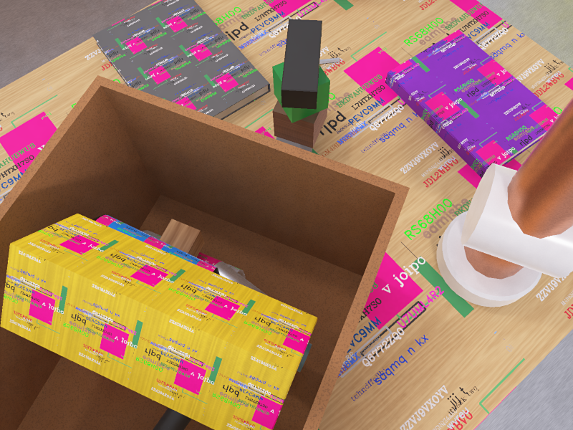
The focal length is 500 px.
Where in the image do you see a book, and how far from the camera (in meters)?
(471, 102), 0.680 meters

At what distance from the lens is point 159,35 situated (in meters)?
0.749

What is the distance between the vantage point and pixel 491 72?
70.0 cm

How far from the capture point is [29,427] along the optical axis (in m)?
0.534

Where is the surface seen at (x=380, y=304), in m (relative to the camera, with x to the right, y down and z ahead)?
(0.111, 0.106, 0.586)

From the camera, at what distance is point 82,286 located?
33.6cm

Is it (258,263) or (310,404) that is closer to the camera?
(310,404)

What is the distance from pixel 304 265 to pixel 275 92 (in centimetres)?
21.5

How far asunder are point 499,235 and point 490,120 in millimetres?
260

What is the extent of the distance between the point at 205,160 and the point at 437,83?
1.229 feet

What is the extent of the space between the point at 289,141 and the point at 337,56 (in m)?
0.186

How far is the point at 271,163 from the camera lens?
446mm

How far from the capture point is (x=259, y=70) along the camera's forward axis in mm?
739

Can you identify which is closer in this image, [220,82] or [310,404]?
[310,404]

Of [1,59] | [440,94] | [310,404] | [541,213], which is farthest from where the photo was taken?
[1,59]

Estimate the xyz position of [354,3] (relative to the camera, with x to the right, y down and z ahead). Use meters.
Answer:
(0.108, -0.338, 0.793)

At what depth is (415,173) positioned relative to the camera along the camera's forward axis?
659 mm

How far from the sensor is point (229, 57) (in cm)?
72.8
